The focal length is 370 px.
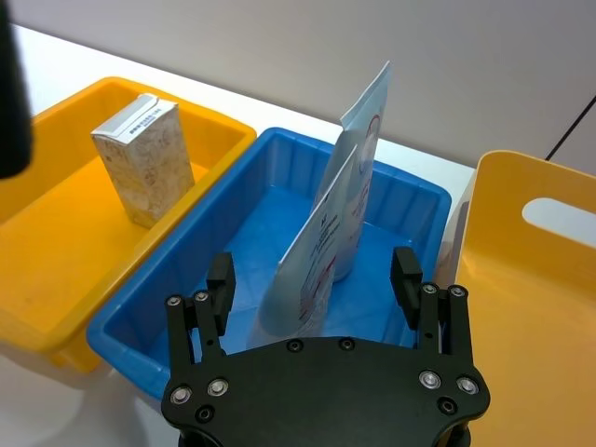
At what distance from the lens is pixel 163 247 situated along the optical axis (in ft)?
0.794

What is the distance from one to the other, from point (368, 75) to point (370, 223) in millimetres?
179

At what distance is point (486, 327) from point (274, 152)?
9.71 inches

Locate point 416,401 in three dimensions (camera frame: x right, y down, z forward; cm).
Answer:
(3.2, 4.9, 9.9)

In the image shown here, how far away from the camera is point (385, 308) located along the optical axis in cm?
31.3

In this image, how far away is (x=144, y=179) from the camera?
0.283m

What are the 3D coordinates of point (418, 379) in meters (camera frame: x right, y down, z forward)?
(0.034, 0.046, 0.105)

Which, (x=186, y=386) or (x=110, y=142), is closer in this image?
(x=186, y=386)

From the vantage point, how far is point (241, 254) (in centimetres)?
33.0

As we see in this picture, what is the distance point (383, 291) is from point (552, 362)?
0.148 meters

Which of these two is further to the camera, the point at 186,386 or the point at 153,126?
the point at 153,126

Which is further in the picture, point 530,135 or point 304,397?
point 530,135

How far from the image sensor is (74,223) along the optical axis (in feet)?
1.069

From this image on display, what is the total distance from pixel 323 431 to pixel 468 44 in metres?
0.390

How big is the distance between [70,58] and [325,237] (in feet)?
1.724

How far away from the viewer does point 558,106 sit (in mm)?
378

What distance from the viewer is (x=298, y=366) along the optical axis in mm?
111

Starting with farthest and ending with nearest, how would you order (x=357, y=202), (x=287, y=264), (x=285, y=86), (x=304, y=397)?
(x=285, y=86), (x=357, y=202), (x=287, y=264), (x=304, y=397)

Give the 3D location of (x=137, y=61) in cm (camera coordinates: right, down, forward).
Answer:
(-23.4, -23.1, 52.3)

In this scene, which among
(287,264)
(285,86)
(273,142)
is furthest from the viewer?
(285,86)

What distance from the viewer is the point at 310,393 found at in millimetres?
103

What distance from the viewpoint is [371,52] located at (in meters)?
0.401

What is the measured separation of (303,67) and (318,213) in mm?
356
